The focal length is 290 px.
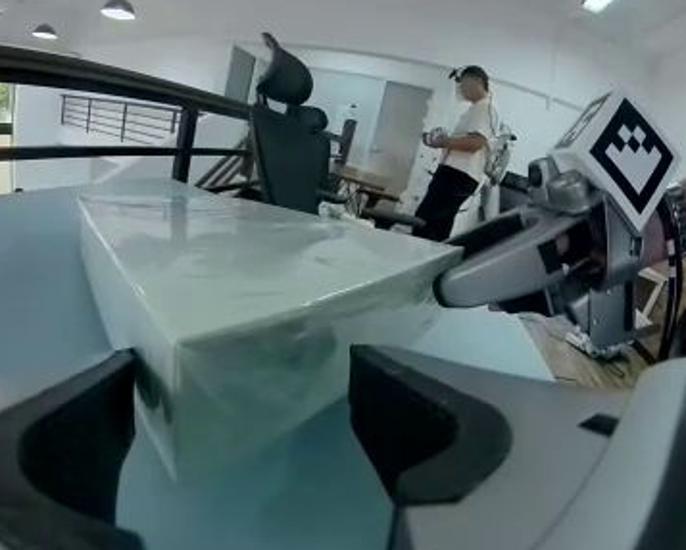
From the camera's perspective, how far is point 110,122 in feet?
13.704

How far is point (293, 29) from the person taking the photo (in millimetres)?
3106

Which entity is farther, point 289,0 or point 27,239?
point 289,0

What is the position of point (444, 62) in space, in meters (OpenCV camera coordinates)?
(1.404, -2.441, 3.022)

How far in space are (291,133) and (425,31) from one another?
3.484m

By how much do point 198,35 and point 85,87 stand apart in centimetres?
465.7

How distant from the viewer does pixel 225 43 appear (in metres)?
3.313

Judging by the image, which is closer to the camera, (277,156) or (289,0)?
(277,156)

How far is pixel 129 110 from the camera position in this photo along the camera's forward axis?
400.6 cm

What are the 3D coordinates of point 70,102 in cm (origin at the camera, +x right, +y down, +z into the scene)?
(-635.9, -399.6, 404.9)

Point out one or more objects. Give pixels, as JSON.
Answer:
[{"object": "person", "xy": [469, 143]}]

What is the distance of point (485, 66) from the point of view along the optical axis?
9.713 ft

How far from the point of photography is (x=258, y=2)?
9.746 feet

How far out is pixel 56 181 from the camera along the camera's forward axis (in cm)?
469.5

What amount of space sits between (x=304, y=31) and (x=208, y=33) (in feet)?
5.568

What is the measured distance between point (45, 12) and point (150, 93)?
7016 mm

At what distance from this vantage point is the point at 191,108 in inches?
31.63

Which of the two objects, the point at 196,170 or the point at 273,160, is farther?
the point at 196,170
